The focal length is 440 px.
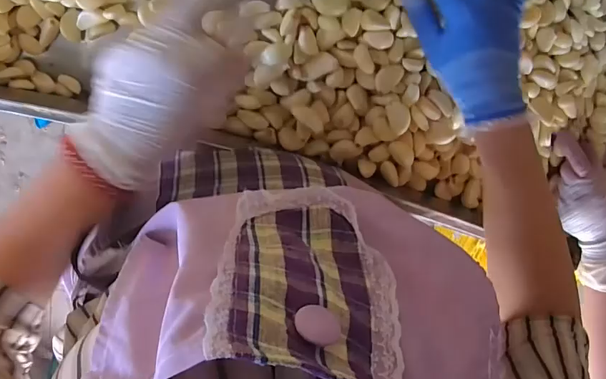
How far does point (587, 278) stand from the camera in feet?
1.538

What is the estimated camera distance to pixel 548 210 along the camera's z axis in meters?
0.332

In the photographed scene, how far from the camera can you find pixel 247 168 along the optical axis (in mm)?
336

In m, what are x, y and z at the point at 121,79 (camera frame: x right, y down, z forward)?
(-0.116, -0.075, 0.266)

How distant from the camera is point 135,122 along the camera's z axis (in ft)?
0.879

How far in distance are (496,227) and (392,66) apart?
0.171 meters

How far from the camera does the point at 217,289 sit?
158mm

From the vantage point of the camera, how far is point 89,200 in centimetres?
26.4

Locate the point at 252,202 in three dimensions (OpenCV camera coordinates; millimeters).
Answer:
(-28, 7, 244)

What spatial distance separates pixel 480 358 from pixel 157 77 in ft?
0.791

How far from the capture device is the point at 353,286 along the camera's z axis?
210mm

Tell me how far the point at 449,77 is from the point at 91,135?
0.887 ft

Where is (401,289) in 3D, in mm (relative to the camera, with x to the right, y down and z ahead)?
(51, 48, 214)

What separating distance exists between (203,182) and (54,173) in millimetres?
112

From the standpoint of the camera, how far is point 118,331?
16.5 centimetres

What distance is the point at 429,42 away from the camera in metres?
0.334
